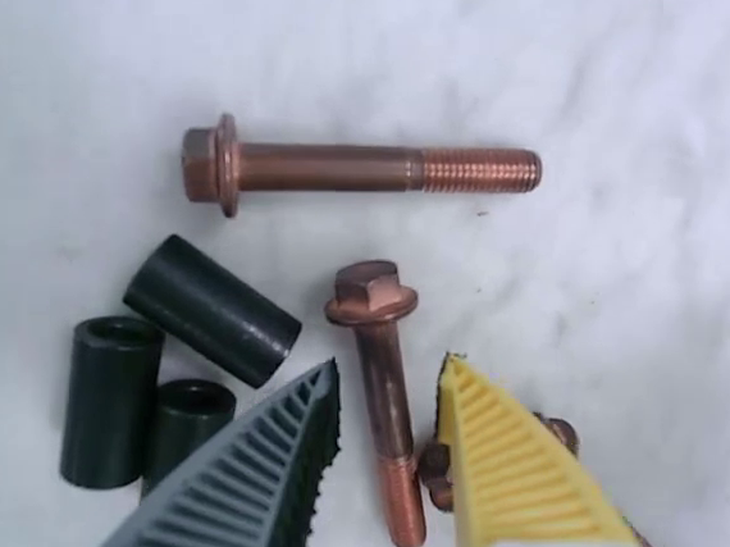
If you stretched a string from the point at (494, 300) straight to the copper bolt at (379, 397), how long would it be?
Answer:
3.7 cm
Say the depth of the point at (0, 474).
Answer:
15.3 cm
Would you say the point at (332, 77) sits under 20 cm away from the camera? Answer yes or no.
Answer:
yes
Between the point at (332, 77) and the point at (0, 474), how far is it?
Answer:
13.3 cm
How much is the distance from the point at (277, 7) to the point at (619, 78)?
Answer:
7.8 cm
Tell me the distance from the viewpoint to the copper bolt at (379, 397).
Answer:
14.0 cm
